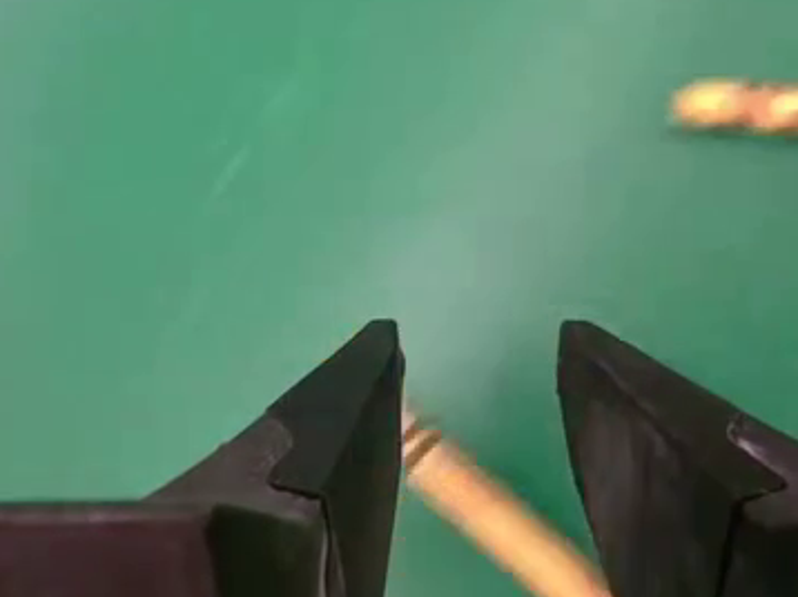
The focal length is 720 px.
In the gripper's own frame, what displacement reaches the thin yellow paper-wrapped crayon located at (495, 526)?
0.7 cm to the right / 5.5 cm down / 2.5 cm forward.
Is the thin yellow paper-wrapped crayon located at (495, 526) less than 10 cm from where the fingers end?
Yes.
